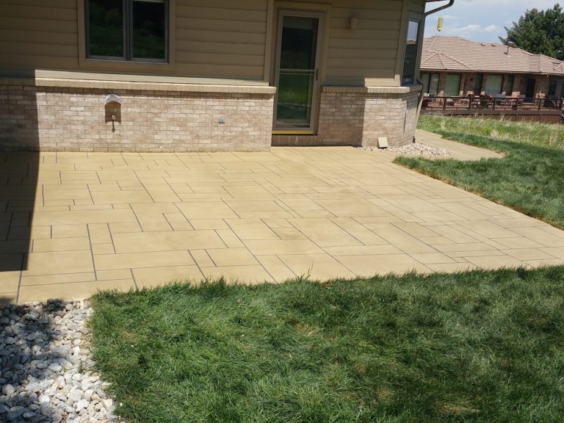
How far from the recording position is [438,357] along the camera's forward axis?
141 inches

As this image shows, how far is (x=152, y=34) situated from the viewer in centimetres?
948

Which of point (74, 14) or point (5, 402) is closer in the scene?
point (5, 402)

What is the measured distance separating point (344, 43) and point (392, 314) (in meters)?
7.97

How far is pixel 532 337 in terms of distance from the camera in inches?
156

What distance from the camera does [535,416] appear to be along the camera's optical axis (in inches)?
122

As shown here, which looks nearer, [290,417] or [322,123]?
[290,417]

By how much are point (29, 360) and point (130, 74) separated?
6.92 meters

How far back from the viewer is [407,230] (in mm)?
6370

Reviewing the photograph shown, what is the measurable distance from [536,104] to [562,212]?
3450 centimetres

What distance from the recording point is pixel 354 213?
6.87 m

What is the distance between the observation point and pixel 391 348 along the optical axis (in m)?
3.65

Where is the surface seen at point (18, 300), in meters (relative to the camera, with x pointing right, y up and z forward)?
(-1.74, -0.59, 3.93)

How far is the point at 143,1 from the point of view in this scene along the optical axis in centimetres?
930

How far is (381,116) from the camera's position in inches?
460

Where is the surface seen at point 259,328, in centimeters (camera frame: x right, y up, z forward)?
(-14, -72, 375)

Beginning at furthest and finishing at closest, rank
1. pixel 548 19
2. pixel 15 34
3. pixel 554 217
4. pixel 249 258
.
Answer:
pixel 548 19, pixel 15 34, pixel 554 217, pixel 249 258

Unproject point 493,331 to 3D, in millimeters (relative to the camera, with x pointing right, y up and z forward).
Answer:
(1356, -771, 3986)

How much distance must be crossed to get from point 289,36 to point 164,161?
351 centimetres

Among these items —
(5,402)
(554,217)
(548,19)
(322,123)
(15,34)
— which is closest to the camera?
(5,402)

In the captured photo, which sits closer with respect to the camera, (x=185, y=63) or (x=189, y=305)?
(x=189, y=305)

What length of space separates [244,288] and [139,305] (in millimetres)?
807

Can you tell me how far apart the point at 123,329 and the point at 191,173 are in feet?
16.1
